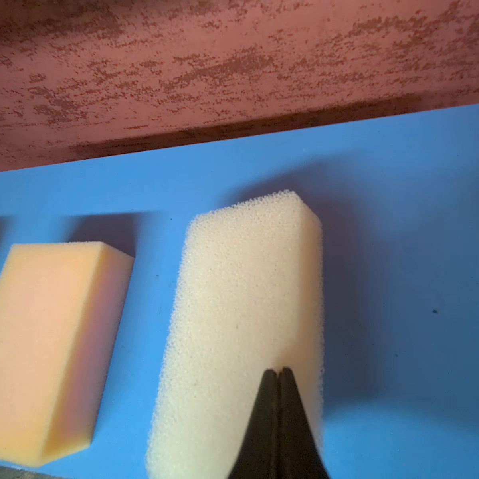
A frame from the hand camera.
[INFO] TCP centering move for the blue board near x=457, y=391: right 8.2cm, down 2.4cm
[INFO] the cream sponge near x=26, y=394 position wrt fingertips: left 11.9cm, down 3.8cm, forward 2.3cm
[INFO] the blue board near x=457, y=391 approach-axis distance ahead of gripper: 1.3cm
